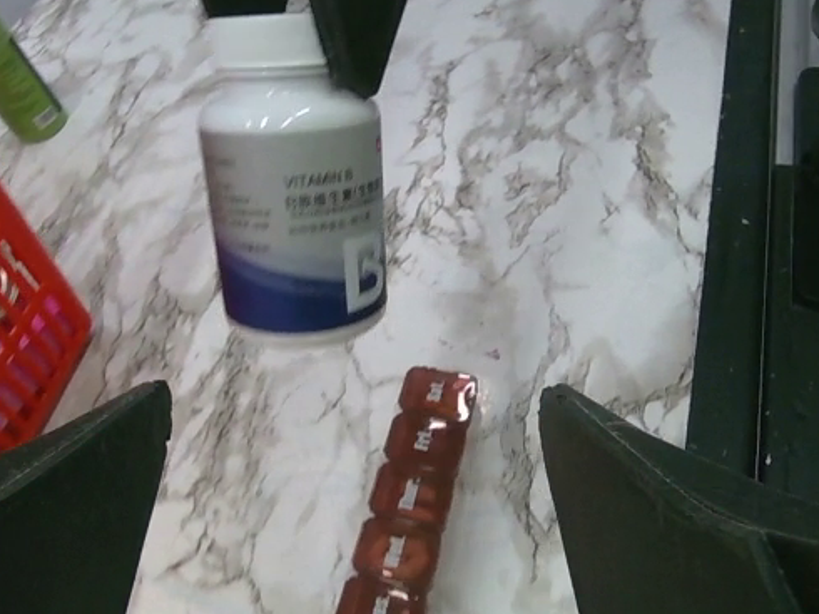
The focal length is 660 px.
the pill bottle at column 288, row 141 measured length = 8.3 cm
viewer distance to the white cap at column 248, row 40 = 15.8 cm
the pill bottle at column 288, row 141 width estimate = 4.6 cm
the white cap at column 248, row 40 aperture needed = 1.2 cm
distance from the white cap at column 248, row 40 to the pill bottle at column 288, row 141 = 2.6 cm
